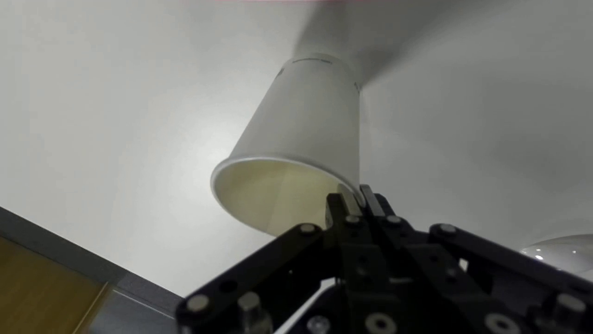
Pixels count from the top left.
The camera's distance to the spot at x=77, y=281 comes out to 2576 mm.
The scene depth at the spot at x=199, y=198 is 340 mm.
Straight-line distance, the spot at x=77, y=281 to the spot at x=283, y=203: 3074 mm.
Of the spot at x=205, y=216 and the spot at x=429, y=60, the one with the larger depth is the spot at x=205, y=216.
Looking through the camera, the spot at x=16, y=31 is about 244 mm away.
